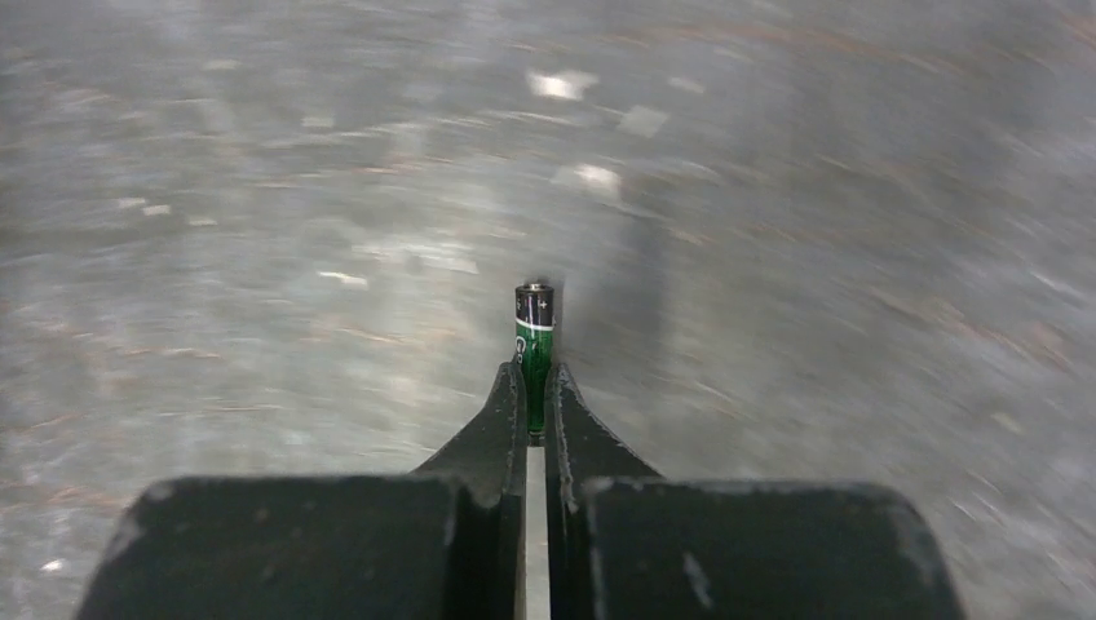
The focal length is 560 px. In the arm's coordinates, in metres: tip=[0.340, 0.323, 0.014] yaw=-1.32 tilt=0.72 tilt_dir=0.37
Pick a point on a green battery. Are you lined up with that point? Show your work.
Green battery: pixel (534, 296)
Going straight down, the gripper lands at: (541, 370)
Gap right in the image ≈ -0.001 m
Gap up in the image ≈ 0.022 m
Image right, in the arm's axes = (cos(yaw), sin(yaw)) = (cos(-1.32), sin(-1.32)) = (0.248, -0.969)
Image up, in the arm's axes = (-sin(yaw), cos(yaw)) = (0.969, 0.248)
Move = gap right · image right + gap up · image up = -0.001 · (0.248, -0.969) + 0.022 · (0.969, 0.248) = (0.021, 0.006) m
Goal = tip + move = (0.340, 0.323) + (0.021, 0.006) = (0.361, 0.329) m
Length of the move = √(0.021² + 0.006²) = 0.022 m
Lined up (within 0.02 m)? 0.022 ≥ 0.02, so no
